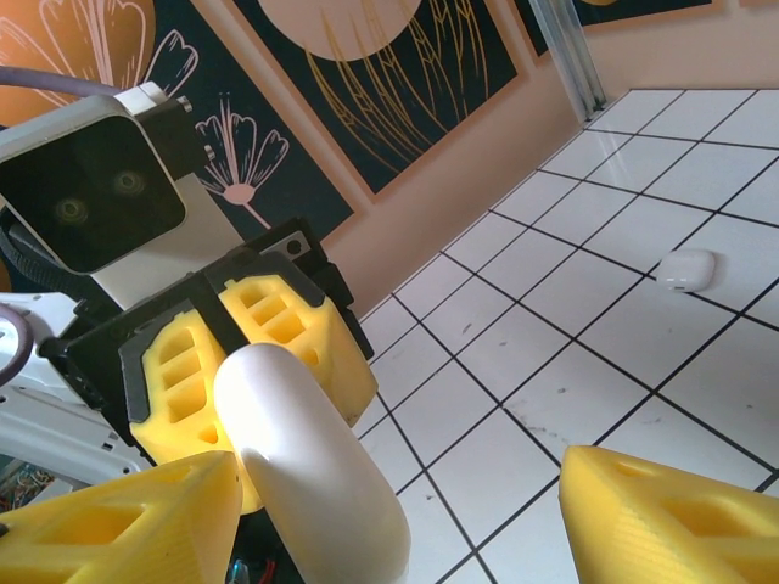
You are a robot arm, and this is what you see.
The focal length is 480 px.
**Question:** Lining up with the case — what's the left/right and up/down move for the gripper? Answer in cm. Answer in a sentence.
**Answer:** It needs 1.6 centimetres left and 0.5 centimetres up.

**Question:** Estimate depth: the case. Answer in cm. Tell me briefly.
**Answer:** About 8.7 centimetres from the camera.

